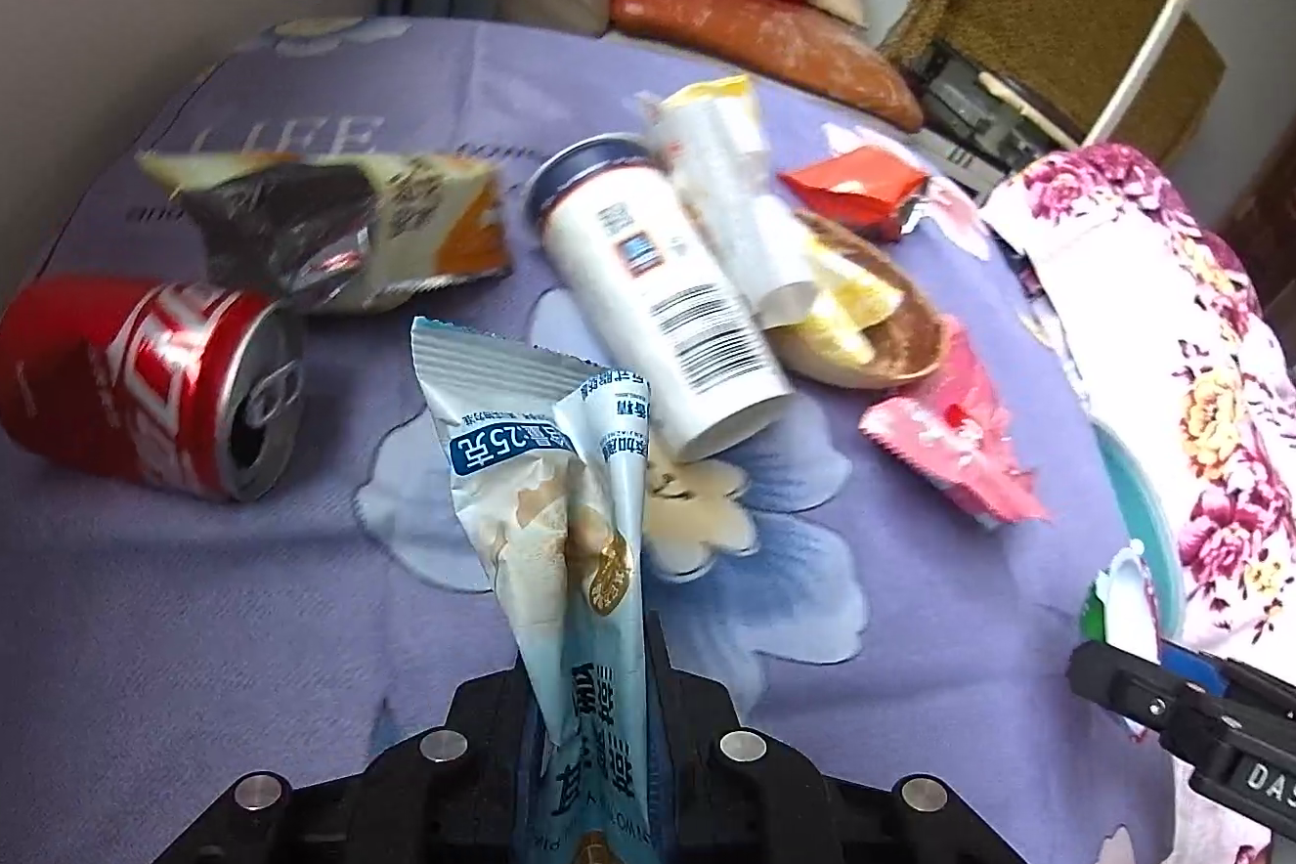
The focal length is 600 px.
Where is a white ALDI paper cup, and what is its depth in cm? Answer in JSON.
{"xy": [611, 221], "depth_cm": 18.0}
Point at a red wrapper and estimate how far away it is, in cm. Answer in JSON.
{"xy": [964, 459], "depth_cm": 17.8}
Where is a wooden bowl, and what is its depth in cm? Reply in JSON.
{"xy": [909, 340], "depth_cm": 22.8}
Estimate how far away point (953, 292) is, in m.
0.301
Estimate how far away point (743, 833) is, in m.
0.064
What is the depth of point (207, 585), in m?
0.138
